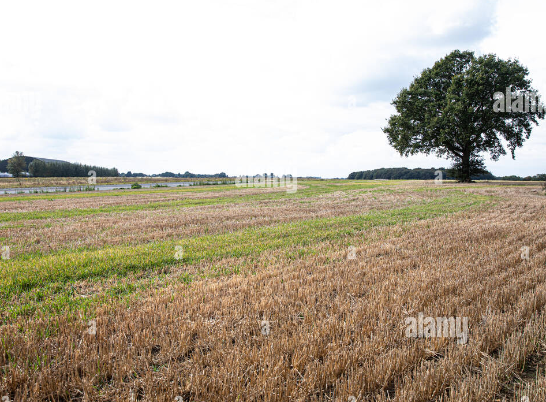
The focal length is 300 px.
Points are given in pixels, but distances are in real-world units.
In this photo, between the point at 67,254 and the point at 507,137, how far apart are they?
59.1m

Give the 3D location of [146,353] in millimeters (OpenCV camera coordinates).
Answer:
(-1625, 1969, 3848)

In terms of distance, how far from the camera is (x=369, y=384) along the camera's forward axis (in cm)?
334

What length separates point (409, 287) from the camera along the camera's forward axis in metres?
6.11

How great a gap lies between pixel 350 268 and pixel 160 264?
4954 millimetres

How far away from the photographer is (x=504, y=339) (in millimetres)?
4449

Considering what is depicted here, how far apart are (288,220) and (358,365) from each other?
12.7 meters

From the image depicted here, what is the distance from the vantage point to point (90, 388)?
10.3 feet

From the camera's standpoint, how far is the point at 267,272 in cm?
720

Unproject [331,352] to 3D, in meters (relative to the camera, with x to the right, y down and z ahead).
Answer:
(0.73, 1.92, 3.83)

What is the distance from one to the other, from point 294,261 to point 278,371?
4.86m

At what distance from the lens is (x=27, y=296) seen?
5619 millimetres

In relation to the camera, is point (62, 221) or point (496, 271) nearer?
point (496, 271)

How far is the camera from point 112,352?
12.8 feet

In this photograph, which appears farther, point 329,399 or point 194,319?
point 194,319

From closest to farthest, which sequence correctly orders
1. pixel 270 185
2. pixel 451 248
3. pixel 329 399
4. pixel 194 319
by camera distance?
pixel 329 399
pixel 194 319
pixel 451 248
pixel 270 185

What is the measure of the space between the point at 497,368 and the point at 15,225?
62.2 feet

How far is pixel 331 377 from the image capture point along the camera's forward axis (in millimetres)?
3452

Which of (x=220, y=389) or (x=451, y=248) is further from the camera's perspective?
(x=451, y=248)

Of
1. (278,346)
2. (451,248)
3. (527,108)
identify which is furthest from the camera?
(527,108)

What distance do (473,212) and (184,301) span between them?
1837 centimetres

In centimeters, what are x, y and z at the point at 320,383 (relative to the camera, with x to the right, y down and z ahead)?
(52, 203, 336)

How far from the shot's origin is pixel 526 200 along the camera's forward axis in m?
24.3
